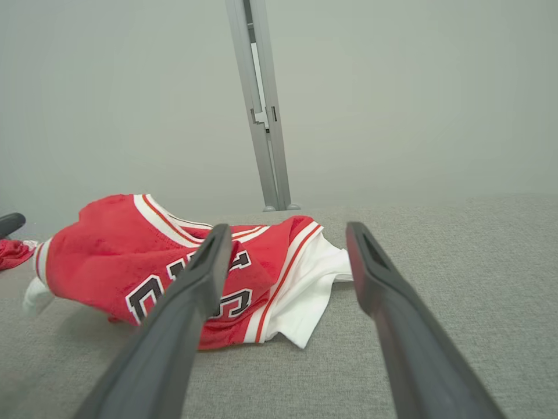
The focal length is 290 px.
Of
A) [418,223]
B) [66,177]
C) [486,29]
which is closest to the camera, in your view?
[418,223]

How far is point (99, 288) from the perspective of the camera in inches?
8.19

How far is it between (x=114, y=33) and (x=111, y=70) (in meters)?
0.085

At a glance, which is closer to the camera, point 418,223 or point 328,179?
point 418,223

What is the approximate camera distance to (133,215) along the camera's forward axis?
261mm

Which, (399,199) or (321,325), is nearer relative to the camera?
(321,325)

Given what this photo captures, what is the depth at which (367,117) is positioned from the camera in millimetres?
662

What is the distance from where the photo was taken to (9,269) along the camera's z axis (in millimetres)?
431

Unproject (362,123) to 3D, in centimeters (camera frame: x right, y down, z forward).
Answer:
(19.6, -20.1, 66.9)

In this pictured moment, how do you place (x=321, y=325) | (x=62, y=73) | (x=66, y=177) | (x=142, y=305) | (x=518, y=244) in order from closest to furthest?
(x=142, y=305)
(x=321, y=325)
(x=518, y=244)
(x=62, y=73)
(x=66, y=177)

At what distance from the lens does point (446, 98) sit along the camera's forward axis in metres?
0.620

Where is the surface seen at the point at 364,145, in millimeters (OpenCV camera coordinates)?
(207, -154, 690)

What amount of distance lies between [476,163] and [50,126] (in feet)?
3.662

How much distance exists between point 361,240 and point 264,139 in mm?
654

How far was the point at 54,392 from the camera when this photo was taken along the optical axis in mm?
231

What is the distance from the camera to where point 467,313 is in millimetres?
243

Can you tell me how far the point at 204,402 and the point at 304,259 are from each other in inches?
6.00

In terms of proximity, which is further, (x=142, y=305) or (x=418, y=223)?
(x=418, y=223)

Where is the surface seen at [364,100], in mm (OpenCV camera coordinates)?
(195, -246, 647)

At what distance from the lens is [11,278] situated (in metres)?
0.405

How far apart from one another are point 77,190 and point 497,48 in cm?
113.3

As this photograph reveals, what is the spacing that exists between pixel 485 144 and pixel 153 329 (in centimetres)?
79.0

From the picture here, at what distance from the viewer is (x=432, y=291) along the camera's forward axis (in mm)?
269
